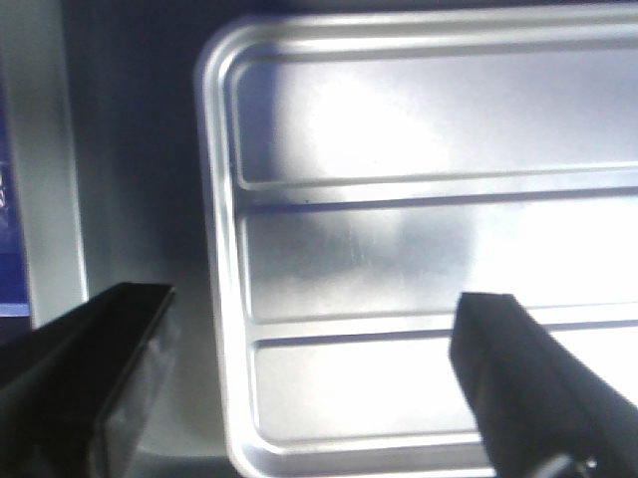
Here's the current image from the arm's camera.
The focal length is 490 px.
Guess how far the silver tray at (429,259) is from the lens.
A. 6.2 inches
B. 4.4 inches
A.
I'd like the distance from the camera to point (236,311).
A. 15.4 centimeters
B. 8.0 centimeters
A.
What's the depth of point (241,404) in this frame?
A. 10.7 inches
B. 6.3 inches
B.
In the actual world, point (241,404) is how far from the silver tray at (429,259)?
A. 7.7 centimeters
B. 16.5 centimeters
A.
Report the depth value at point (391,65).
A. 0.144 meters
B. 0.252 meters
A.
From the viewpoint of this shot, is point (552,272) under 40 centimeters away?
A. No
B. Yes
B.
